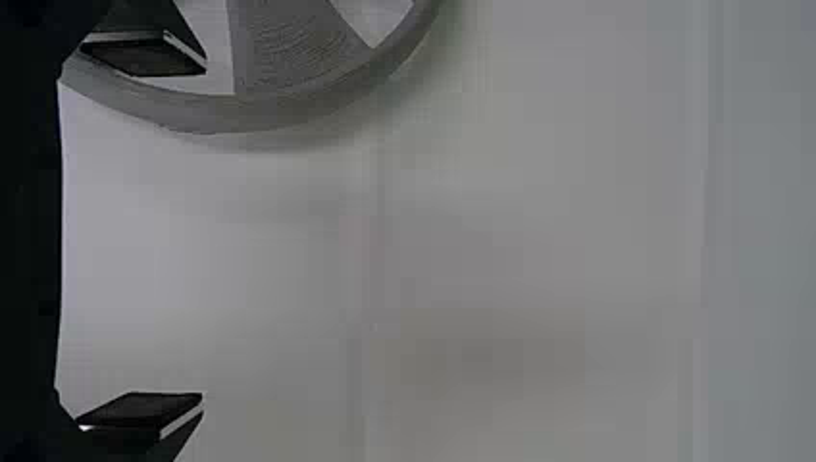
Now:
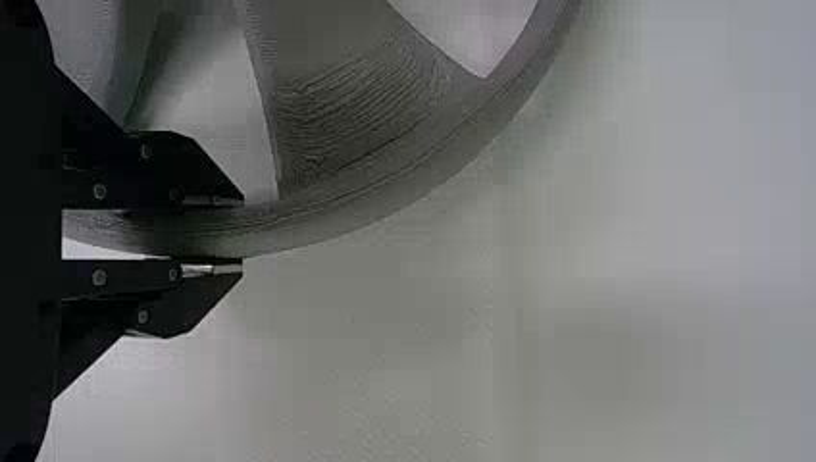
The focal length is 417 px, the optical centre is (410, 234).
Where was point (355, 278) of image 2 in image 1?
[275, 174]
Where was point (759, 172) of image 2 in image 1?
[532, 143]
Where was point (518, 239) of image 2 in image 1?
[384, 164]
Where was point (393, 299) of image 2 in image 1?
[300, 191]
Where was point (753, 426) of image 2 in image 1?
[507, 289]
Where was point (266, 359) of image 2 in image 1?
[209, 220]
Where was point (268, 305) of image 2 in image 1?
[213, 185]
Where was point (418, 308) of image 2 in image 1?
[315, 199]
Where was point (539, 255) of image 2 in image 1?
[396, 175]
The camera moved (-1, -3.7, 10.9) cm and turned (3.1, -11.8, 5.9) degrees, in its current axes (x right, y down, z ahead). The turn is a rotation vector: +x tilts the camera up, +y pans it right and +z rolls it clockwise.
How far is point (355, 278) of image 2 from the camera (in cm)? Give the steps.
In image 1: (275, 174)
Lens distortion: small
Corrected for the turn = (275, 174) rotated by (-3.1, 11.8, -5.9) degrees = (362, 208)
Shift in y = 208 - 278 = -70 px
Pixels from centre = 208 - 234 = -26 px
Depth = (focal length · move down - pixels from centre · move ahead) / shift = (417 · (-3.7) - (-26) · 10.9) / (-70) = (-1542.9 - (-283.4)) / (-70) = -1259.5 / (-70) = 18.0 cm
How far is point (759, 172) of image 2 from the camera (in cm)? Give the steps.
In image 1: (532, 143)
Lens distortion: small
Corrected for the turn = (532, 143) rotated by (-3.1, 11.8, -5.9) degrees = (620, 142)
Shift in x = 620 - 759 = -139 px
Pixels from centre = 620 - 410 = 210 px
Depth = (focal length · move right - pixels from centre · move ahead) / shift = (417 · (-1) - 210 · 10.9) / (-139) = (-417 - 2289) / (-139) = -2706 / (-139) = 19.5 cm
